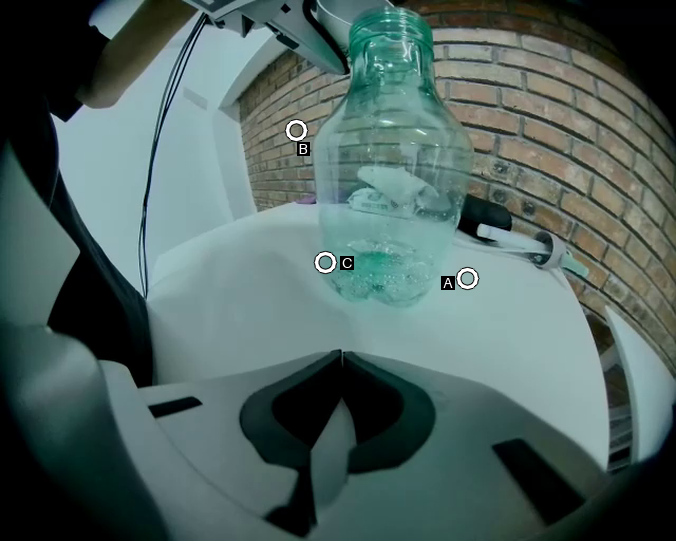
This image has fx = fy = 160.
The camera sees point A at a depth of 167 mm.
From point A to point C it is 181 mm.
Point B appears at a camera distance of 518 mm.
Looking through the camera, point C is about 204 mm away.
